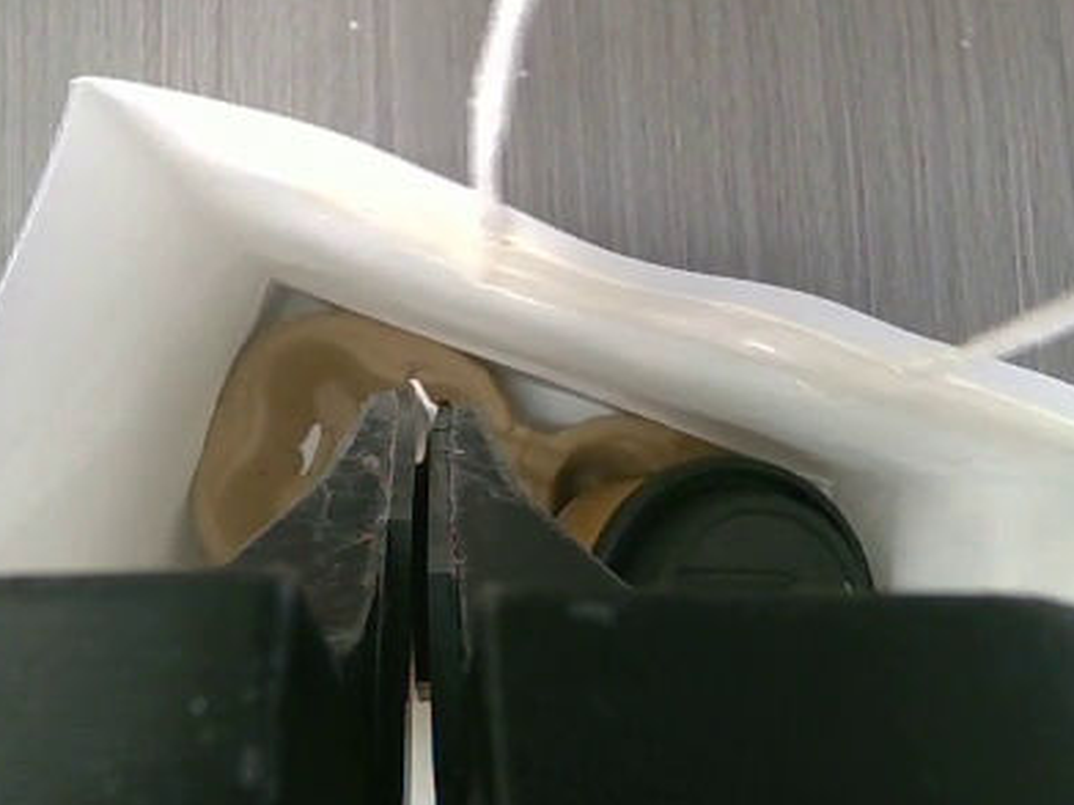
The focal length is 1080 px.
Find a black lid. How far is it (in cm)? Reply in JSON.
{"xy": [710, 526], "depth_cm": 29.6}
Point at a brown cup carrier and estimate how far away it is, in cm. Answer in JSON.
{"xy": [300, 380], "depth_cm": 39.2}
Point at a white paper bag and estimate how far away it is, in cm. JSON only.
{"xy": [998, 490], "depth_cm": 24.8}
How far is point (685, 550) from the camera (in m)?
0.29
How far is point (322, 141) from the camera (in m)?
0.17
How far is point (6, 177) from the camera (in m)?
0.44
